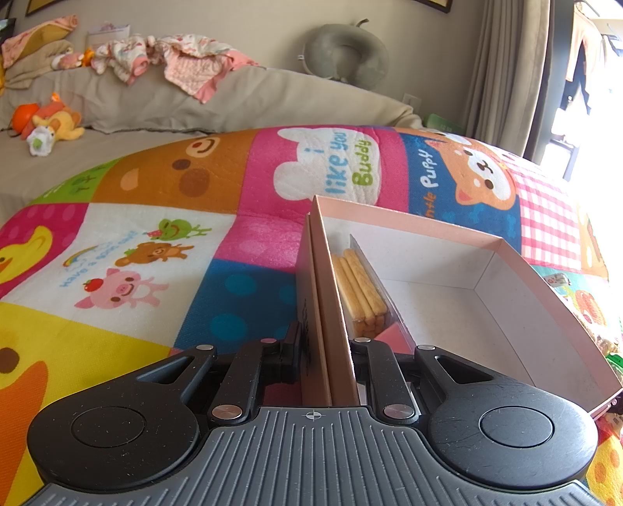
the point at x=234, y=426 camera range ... 5 centimeters
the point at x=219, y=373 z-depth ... 8 centimeters
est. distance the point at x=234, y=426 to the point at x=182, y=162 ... 33 centimeters
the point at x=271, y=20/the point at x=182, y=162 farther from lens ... The point at x=271, y=20
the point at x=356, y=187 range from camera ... 33 centimeters
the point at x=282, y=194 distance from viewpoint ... 33 centimeters
